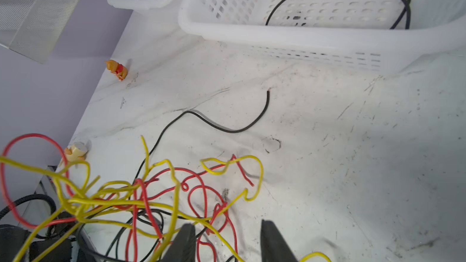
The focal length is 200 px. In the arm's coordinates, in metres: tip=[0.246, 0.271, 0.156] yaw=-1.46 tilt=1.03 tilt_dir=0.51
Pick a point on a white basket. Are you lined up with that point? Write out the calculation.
White basket: at (301, 34)
Going straight down, the gripper lands at: (297, 224)
Error right in the image ≈ 0.048 m
Error up in the image ≈ 0.119 m
Image right, in the arm's axes = (cos(yaw), sin(yaw)) = (cos(-1.46), sin(-1.46)) = (0.111, -0.994)
Image up, in the arm's axes = (-sin(yaw), cos(yaw)) = (0.994, 0.111)
Move = error right * image right + error up * image up = 0.048 * (0.111, -0.994) + 0.119 * (0.994, 0.111) = (0.124, -0.035) m
New position = tip + move = (0.246, 0.271) + (0.124, -0.035) = (0.370, 0.236) m
Distance to move = sqrt(0.124^2 + (-0.035)^2) = 0.129 m
Lined up (within 0.02 m)? 0.129 >= 0.02, so no
